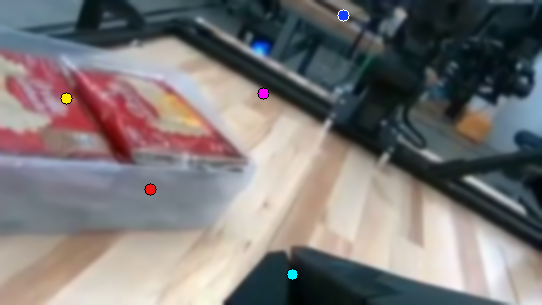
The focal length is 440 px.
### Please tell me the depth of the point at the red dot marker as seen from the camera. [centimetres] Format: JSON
{"value_cm": 30.9}

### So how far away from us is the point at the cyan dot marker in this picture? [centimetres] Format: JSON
{"value_cm": 9.1}

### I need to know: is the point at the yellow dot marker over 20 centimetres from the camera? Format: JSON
{"value": true}

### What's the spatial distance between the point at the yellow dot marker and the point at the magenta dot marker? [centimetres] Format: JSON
{"value_cm": 46.5}

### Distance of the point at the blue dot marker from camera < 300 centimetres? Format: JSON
{"value": true}

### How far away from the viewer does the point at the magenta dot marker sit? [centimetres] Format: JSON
{"value_cm": 76.5}

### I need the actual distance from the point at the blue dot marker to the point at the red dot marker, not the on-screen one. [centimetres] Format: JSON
{"value_cm": 197.6}

